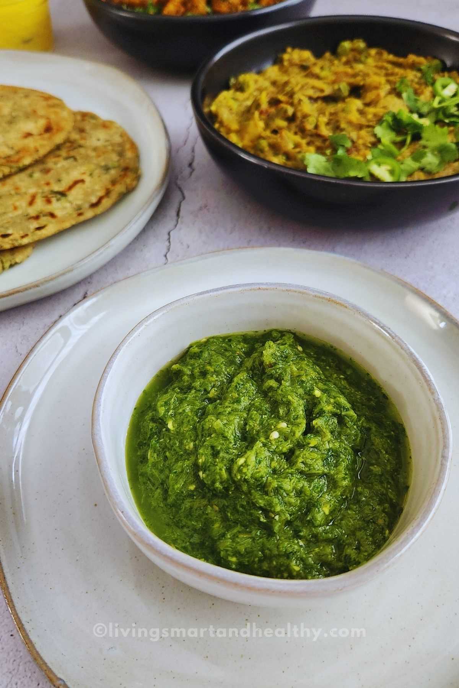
what depth is the green chutney at (269, 455) at
Options: 60.7 cm | 29.6 cm
=> 29.6 cm
Determine the distance from the green chutney at (269, 455) to the spot at pixel (422, 570).
Options: 3.2 cm | 31.4 cm | 14.6 cm | 6.8 cm
=> 6.8 cm
Find the depth of the spot at pixel (387, 408).
Options: 32.0 cm | 19.7 cm
=> 32.0 cm
What's the depth to the spot at pixel (313, 543)?
Options: 11.2 cm | 18.0 cm | 28.9 cm
=> 28.9 cm
Could you estimate how far the spot at pixel (332, 482) is from the camera?
Options: 29.7 cm | 17.0 cm
=> 29.7 cm
depth from camera for the spot at pixel (422, 570)
Options: 125.9 cm | 29.8 cm | 77.9 cm | 48.2 cm
=> 29.8 cm
